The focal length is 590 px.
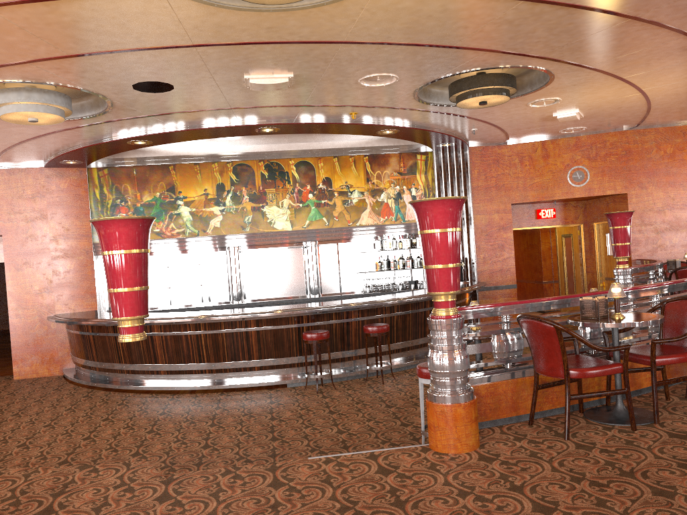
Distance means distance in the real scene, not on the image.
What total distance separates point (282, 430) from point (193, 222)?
5.72 meters

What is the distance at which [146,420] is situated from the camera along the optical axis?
670cm

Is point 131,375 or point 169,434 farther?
point 131,375

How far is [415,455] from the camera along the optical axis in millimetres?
3785

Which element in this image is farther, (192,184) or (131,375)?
(192,184)

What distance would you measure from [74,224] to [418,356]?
629 centimetres

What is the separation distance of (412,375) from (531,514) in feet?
17.4

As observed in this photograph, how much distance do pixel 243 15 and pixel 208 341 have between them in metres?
4.65

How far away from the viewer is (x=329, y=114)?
798cm

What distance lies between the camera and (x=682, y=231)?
10.5 metres

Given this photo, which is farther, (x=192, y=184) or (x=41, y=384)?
(x=192, y=184)

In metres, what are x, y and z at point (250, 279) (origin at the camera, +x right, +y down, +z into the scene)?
(-1.73, 0.26, 11.05)

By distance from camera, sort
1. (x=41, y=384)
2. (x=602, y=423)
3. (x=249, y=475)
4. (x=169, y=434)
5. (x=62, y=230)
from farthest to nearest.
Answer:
(x=62, y=230) → (x=41, y=384) → (x=169, y=434) → (x=602, y=423) → (x=249, y=475)

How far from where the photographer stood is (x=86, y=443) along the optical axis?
5971 mm

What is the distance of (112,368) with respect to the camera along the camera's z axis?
341 inches

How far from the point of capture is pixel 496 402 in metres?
4.28

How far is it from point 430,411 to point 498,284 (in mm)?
7708

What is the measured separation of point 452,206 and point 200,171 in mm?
7798

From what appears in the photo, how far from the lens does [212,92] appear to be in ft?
21.6

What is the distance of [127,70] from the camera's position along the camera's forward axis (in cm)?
567

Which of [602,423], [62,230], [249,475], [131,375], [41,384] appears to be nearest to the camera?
[249,475]

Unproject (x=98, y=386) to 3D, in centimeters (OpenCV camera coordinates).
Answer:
(-356, 175, 863)

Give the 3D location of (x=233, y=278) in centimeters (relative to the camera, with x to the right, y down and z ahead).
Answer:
(-199, 23, 1082)
